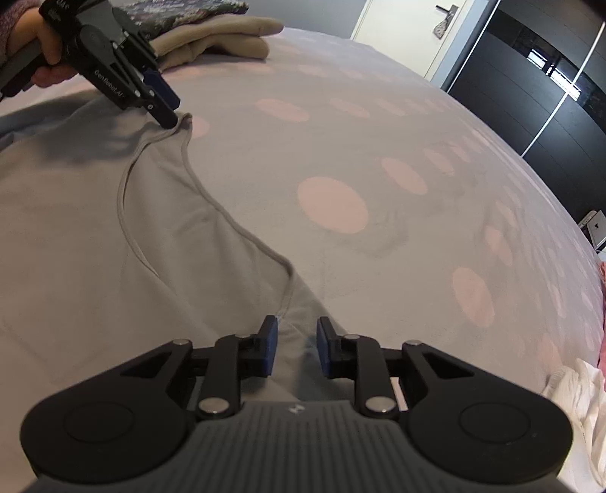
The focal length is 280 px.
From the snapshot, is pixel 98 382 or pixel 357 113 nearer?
pixel 98 382

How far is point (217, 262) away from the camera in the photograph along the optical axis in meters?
0.195

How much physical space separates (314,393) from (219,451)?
0.126m

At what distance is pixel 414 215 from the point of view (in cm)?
31.4

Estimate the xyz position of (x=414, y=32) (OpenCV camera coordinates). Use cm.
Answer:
(96.5, -186.6, 166.8)

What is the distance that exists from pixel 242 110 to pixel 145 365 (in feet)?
1.129

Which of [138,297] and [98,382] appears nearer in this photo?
[98,382]

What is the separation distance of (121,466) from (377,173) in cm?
36.5

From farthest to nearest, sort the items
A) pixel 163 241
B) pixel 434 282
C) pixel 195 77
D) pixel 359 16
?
pixel 359 16 → pixel 195 77 → pixel 434 282 → pixel 163 241

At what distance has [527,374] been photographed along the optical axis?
22.7 centimetres

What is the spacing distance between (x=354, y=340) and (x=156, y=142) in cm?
25.9

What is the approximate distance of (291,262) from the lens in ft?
0.717

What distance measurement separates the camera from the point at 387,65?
0.935 meters

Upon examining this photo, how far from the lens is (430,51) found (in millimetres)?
1673

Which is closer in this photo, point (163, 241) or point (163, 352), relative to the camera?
point (163, 352)

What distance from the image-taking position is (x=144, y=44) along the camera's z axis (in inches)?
8.09

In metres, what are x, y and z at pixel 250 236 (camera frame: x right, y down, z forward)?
(-0.038, -0.015, 0.218)

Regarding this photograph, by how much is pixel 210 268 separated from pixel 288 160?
160 millimetres

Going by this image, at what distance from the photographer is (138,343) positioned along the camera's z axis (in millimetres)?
140

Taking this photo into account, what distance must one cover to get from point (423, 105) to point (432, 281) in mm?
651

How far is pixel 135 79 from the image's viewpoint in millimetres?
181

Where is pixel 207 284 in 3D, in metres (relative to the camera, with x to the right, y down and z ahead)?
(-0.062, 0.019, 0.182)

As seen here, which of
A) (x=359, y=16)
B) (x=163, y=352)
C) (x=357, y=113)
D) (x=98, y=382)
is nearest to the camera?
(x=98, y=382)
